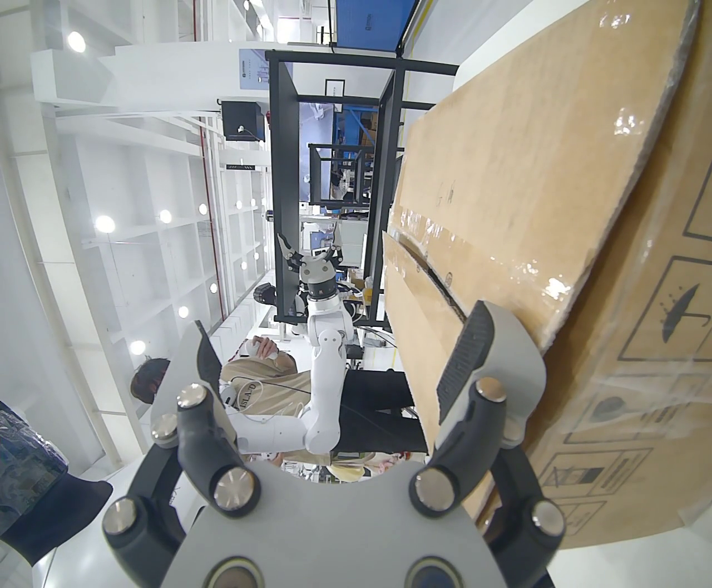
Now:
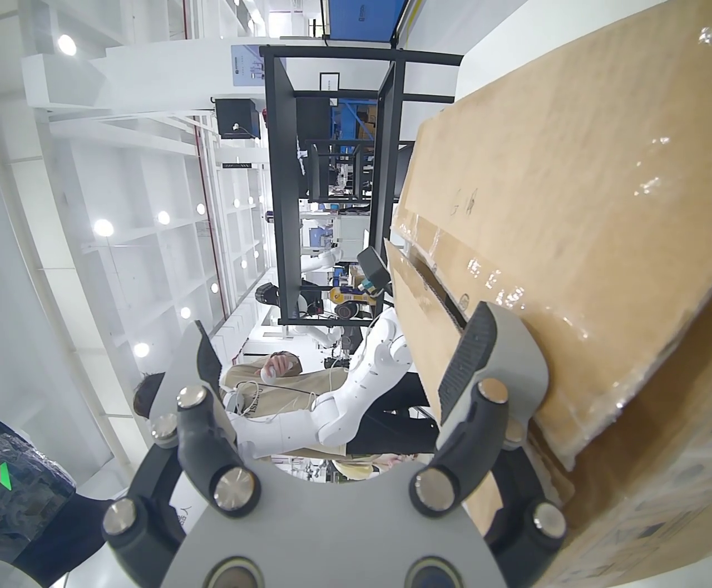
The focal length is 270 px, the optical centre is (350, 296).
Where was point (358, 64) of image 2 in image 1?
[363, 71]
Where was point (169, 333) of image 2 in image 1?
[166, 331]
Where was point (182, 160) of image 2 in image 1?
[186, 160]
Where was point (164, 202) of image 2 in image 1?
[166, 201]
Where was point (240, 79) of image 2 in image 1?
[247, 82]
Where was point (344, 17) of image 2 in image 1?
[351, 26]
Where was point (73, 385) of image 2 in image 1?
[67, 380]
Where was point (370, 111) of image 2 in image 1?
[374, 118]
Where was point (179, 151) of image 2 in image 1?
[183, 151]
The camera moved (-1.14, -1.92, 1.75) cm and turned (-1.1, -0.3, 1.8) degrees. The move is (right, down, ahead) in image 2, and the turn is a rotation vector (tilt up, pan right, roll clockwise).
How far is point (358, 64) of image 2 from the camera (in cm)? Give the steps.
Same point in image 1: (363, 71)
Lens distortion: too large to triangulate
Depth by eye ≈ 302.7 cm
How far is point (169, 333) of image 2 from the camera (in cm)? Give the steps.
Same point in image 1: (166, 331)
Lens distortion: small
With the camera's turn undone = (166, 331) rotated by (1.1, 0.3, -1.8) degrees = (170, 331)
Parallax in y = 331 - 333 = -2 px, too small to triangulate
Depth by eye ≈ 452.3 cm
